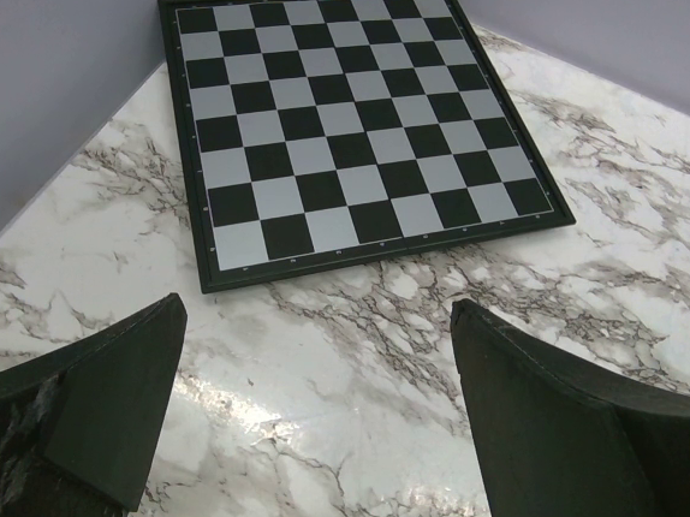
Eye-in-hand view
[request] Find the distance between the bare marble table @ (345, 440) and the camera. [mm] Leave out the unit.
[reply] 323
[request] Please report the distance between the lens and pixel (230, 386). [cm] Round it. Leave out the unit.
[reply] 33
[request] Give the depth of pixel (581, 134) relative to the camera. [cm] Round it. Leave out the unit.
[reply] 49
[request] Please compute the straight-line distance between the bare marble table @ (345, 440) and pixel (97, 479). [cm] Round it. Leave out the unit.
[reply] 25
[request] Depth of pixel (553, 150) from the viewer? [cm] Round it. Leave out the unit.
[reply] 47
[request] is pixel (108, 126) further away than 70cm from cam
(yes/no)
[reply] No.
